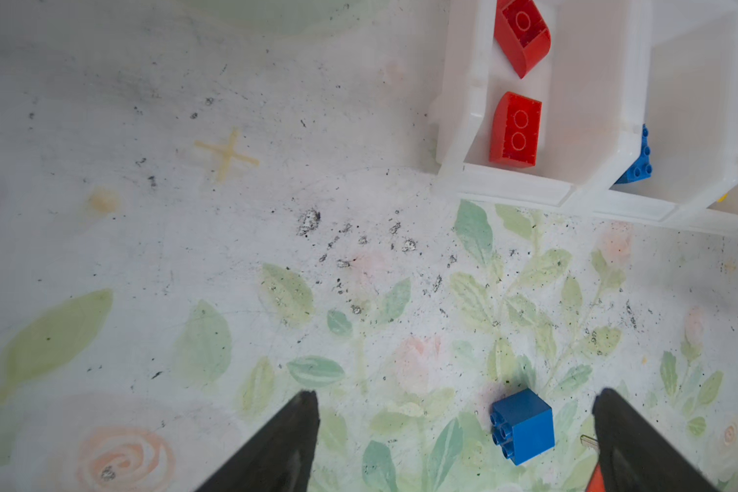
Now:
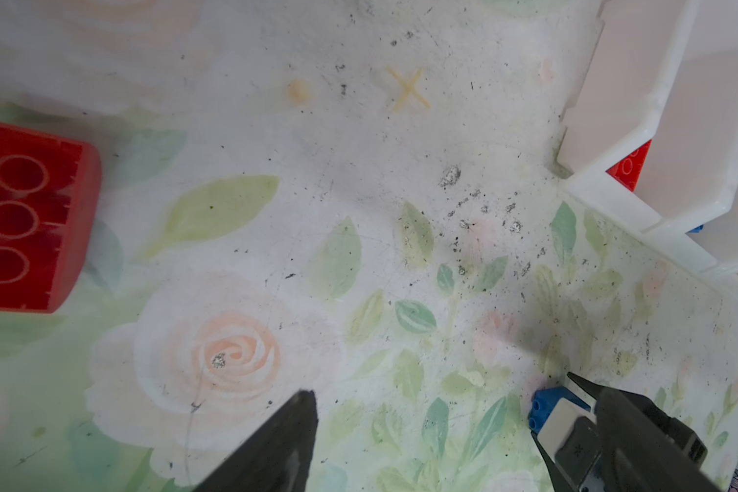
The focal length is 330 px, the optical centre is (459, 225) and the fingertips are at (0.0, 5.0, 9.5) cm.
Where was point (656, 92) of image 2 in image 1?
[472, 68]
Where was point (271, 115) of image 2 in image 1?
[82, 233]
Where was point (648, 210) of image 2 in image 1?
[550, 182]
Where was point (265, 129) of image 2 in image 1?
[80, 248]
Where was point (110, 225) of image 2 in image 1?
out of view
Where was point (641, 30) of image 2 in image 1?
out of view
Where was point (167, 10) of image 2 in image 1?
out of view
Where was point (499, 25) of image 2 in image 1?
[316, 51]
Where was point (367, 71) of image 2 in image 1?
[174, 154]
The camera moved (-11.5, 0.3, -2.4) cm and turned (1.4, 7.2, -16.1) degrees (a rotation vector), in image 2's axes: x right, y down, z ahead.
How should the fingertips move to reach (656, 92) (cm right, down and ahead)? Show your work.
Match in image 1: (472, 68)
Lens distortion: small
With the camera's turn undone = (472, 68) rotated by (-1.4, -7.2, 16.1) degrees = (472, 82)
Parallax in x = 472 - 656 = -184 px
Pixels from centre = 472 - 459 = 13 px
Depth = (focal length * move right - pixels from centre * move ahead) / parallax = (330 * (-11.5) - 13 * (-2.4)) / (-184) = (-3795 - (-31.2)) / (-184) = -3763.8 / (-184) = 20.5 cm
Right of the camera: about 12.2 cm
Down from the camera: about -7.7 cm
Offset = (right, down, depth) - fingertips = (12.2, -7.7, 20.5) - (0.0, 5.0, 9.5) = (12.2, -12.7, 11.0) cm
Between the fingers? no
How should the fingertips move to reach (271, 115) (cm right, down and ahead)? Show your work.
Match in image 1: (82, 233)
Lens distortion: small
With the camera's turn undone = (82, 233) rotated by (-1.4, -7.2, 16.1) degrees = (-14, 114)
Parallax in x = -14 - 271 = -285 px
Pixels from centre = -14 - 459 = -473 px
Depth = (focal length * move right - pixels from centre * move ahead) / parallax = (330 * (-11.5) - (-473) * (-2.4)) / (-285) = (-3795 - 1135.2) / (-285) = -4930.2 / (-285) = 17.3 cm
Right of the camera: about -9.8 cm
Down from the camera: about -5.4 cm
Offset = (right, down, depth) - fingertips = (-9.8, -5.4, 17.3) - (0.0, 5.0, 9.5) = (-9.8, -10.4, 7.8) cm
Between the fingers? no
